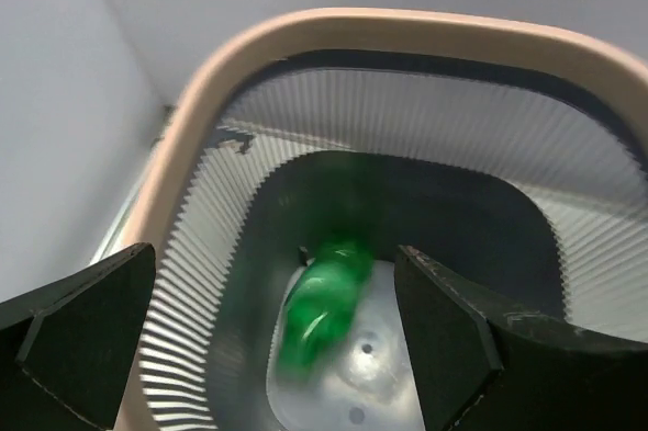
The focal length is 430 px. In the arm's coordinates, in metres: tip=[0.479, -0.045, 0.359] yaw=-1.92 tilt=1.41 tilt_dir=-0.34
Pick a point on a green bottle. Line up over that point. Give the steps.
Green bottle: pixel (324, 296)
Where the gripper would land: (304, 386)
Offset right in the image ≈ 0.024 m
Offset up in the image ≈ 0.081 m
Image right, in the arm's axes = (cos(yaw), sin(yaw)) = (cos(-1.92), sin(-1.92)) = (-0.342, -0.940)
Image up, in the arm's axes = (-sin(yaw), cos(yaw)) = (0.940, -0.342)
Move = offset right × image right + offset up × image up = 0.024 × (-0.342, -0.940) + 0.081 × (0.940, -0.342) = (0.068, -0.050) m
Target = tip + move = (0.479, -0.045) + (0.068, -0.050) = (0.547, -0.095) m
Length of the move = √(0.068² + (-0.050)²) = 0.084 m
Lined up before the move (within 0.02 m)? 0.084 ≥ 0.02, so no
